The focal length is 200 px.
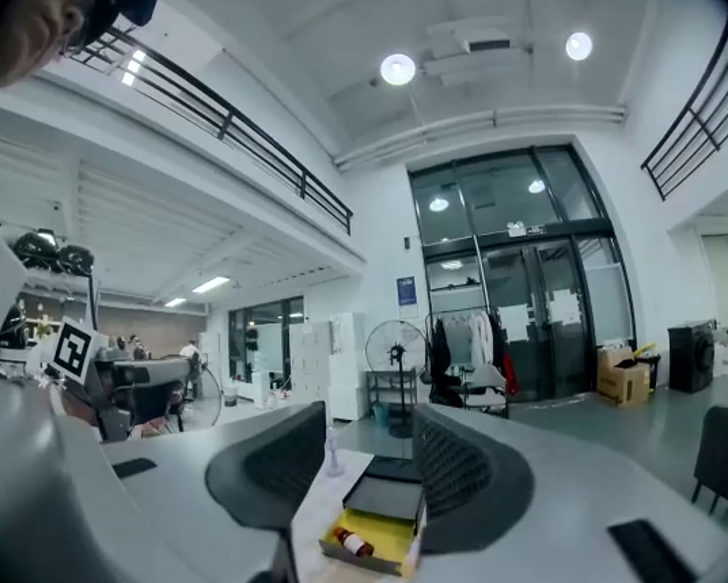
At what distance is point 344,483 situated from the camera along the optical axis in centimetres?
52.6

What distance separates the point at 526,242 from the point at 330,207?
11.730ft

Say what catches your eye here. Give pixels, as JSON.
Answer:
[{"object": "bottle", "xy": [353, 542]}, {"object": "box", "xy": [387, 533]}]

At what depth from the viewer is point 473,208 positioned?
11.840ft

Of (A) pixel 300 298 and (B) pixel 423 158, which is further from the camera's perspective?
(A) pixel 300 298

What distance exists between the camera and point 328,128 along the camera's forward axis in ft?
12.837

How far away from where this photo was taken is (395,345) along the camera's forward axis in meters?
2.605

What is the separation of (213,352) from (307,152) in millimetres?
6022

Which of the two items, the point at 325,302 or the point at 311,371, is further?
the point at 325,302

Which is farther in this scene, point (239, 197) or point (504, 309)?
point (504, 309)

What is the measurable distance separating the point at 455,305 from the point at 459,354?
2.775ft

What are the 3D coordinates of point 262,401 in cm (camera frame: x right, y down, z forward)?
(-244.1, 261.8, 424.2)

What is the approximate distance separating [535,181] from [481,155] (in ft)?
4.100

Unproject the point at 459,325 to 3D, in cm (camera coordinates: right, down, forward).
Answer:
(154.6, 53.8, 310.4)

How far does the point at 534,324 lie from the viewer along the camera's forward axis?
283.6cm

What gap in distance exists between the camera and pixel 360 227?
13.507ft

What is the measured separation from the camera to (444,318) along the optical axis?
3162 millimetres

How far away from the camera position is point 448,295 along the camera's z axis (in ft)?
11.477
